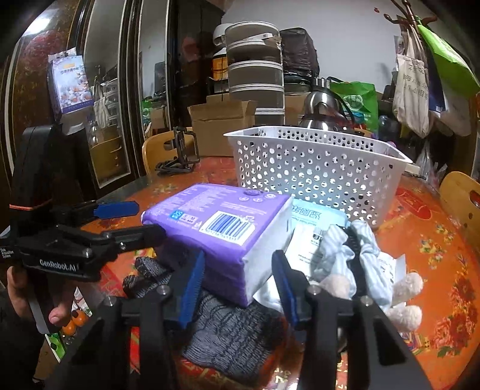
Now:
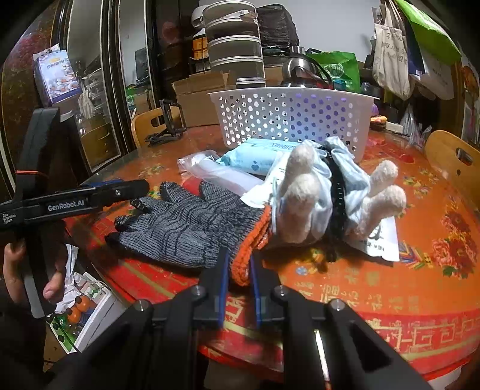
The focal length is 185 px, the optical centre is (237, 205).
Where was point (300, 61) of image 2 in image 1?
[323, 95]
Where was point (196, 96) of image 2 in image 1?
[212, 124]
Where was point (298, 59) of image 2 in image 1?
[322, 93]
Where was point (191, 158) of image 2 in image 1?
hidden
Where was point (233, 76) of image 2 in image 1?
[252, 105]
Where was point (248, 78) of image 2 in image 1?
[267, 108]
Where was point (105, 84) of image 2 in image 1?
[120, 96]
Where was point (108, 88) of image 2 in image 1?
[122, 100]
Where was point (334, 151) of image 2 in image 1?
[362, 253]
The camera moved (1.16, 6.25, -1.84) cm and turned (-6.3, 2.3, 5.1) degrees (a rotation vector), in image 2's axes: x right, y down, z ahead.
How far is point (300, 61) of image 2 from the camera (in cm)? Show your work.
Match in image 1: (323, 95)
Lens distortion: too large to triangulate
Depth by eye ≈ 43.4 cm
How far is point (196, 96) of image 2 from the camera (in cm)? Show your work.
Match in image 1: (212, 124)
Lens distortion: too large to triangulate
Depth by eye ≈ 57.7 cm
